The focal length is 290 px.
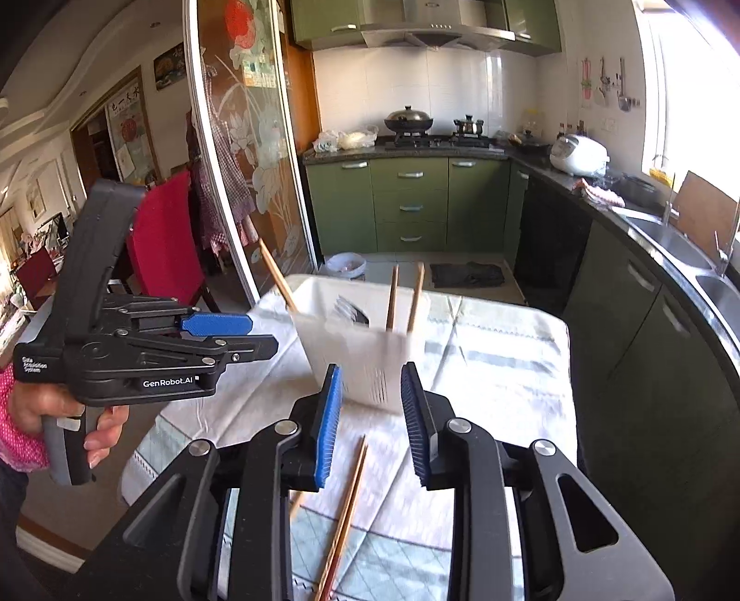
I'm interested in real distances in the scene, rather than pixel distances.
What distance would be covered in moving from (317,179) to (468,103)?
1.270m

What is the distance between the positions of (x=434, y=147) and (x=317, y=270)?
1.138m

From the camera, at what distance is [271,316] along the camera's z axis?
533mm

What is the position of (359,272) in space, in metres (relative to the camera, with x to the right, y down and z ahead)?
(-0.047, -0.187, 1.625)

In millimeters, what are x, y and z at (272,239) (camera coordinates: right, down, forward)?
(-451, -311, 1276)

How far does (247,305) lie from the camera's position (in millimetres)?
1779

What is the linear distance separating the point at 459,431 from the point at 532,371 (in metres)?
0.374

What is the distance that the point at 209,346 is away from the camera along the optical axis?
14.3cm

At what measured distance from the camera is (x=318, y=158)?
1545 mm

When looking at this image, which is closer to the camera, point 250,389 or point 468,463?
point 468,463

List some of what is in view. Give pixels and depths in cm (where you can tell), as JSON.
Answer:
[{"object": "red chair", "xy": [162, 241], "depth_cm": 89.3}, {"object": "glass sliding door", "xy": [241, 185]}]

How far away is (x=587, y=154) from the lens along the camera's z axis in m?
0.923

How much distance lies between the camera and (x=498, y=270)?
5.821ft

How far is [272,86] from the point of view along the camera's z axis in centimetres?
109.7

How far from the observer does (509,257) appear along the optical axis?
1677mm

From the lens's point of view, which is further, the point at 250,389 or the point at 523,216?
the point at 523,216

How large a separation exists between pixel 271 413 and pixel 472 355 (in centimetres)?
30.9

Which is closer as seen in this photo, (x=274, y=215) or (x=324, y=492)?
(x=324, y=492)
